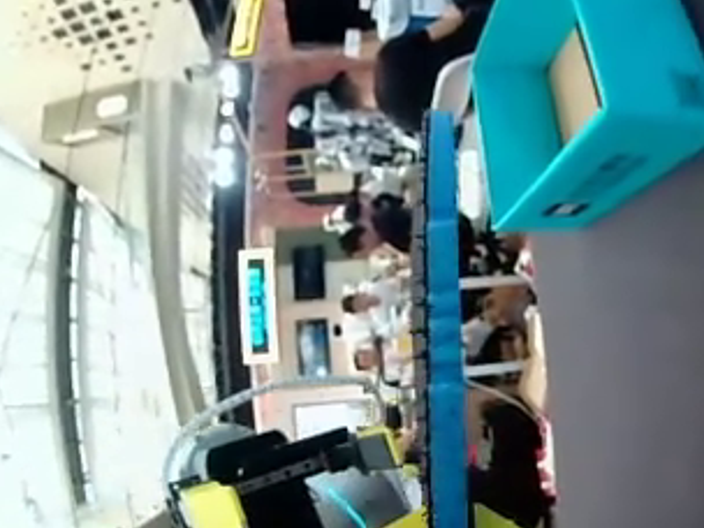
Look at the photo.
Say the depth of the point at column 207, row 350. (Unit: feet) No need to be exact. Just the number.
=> 22
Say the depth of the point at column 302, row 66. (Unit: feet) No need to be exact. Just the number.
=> 21
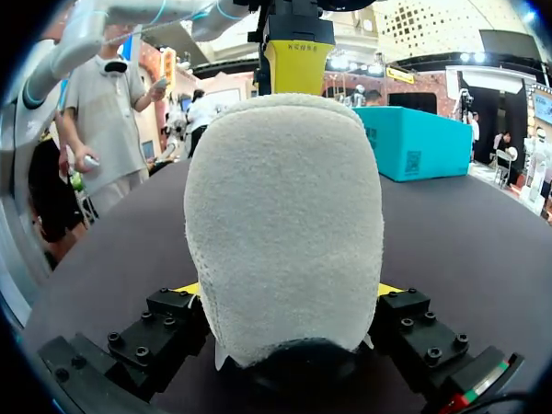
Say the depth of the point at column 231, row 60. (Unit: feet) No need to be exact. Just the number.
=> 17
